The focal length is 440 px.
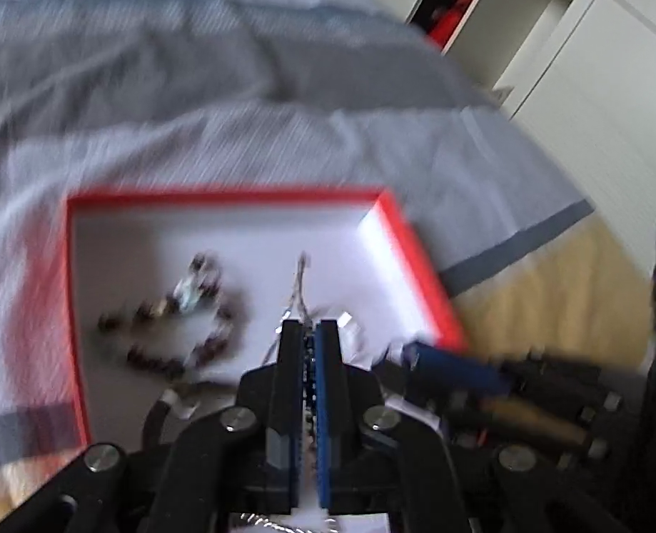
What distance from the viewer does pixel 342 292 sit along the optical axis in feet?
0.925

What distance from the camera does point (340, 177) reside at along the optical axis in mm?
338

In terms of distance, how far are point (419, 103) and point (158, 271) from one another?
37.9 centimetres

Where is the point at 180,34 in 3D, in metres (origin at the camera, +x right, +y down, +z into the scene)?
(-0.147, -0.228, 0.376)

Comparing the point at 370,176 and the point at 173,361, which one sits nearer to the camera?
the point at 173,361

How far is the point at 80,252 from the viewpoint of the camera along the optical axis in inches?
8.20

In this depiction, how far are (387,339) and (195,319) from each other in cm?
12.1

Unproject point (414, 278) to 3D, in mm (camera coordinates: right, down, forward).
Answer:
(55, 8, 279)

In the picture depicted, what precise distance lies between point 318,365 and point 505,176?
433 millimetres

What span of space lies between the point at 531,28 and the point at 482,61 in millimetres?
290

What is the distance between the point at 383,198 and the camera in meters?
0.295

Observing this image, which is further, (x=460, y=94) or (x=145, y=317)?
(x=460, y=94)

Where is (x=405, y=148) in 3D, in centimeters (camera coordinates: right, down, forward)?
(7.6, -11.3, 41.0)

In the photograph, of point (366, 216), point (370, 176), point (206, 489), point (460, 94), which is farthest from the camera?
point (460, 94)

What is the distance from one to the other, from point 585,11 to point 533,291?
3.489 feet

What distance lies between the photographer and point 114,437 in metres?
0.172

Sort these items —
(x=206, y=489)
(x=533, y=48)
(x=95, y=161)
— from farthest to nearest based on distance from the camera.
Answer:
(x=533, y=48), (x=95, y=161), (x=206, y=489)

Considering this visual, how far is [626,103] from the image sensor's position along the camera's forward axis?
0.925m

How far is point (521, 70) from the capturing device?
1.604 m

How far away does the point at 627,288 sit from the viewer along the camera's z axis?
453 millimetres

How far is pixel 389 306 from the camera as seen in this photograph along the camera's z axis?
292 millimetres

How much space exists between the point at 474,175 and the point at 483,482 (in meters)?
0.408

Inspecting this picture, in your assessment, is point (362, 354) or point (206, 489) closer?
point (206, 489)
